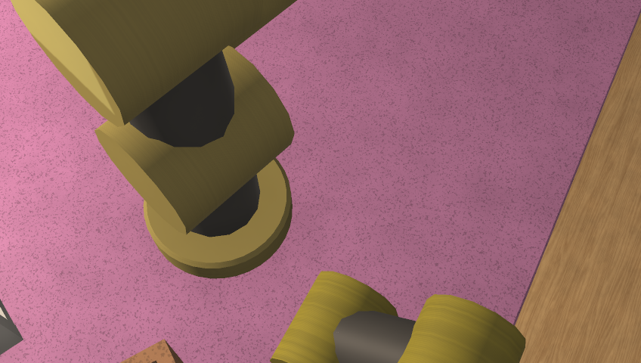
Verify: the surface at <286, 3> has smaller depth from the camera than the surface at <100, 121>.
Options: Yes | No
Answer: Yes
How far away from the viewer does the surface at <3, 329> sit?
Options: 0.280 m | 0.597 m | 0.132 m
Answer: 0.597 m
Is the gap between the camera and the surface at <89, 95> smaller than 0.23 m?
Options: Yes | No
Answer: No
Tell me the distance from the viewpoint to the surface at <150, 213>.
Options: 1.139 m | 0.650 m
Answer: 0.650 m
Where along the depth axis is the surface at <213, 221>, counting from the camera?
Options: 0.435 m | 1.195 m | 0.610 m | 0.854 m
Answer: 0.610 m
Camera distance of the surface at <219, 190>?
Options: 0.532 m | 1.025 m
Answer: 0.532 m
